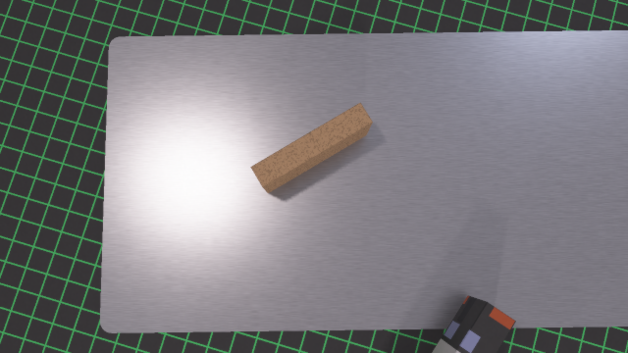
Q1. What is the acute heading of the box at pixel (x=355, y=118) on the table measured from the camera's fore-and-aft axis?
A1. 59 degrees.

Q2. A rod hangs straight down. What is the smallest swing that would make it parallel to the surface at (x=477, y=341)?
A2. 90 degrees.

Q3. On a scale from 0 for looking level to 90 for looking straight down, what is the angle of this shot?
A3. 83 degrees.

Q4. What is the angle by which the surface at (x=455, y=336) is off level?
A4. 90 degrees.

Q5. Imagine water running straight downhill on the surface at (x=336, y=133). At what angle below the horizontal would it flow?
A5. 0 degrees.

